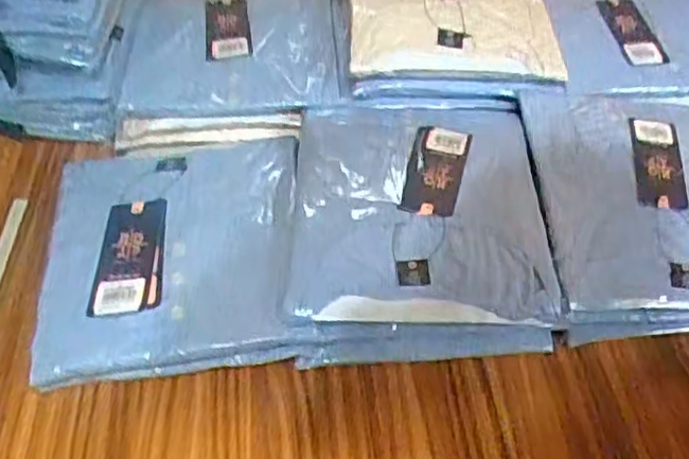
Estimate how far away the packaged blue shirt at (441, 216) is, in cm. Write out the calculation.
Edge pixels: (286, 292), (560, 291)
Physical size ≈ 23.9 cm
Apparent size = √((560 - 286)² + (292 - 291)²) = 274 px
Focal length ≈ 720 px
Depth = focal length × physical size / apparent size = 720 × 23.9 / 274 = 62.8 cm
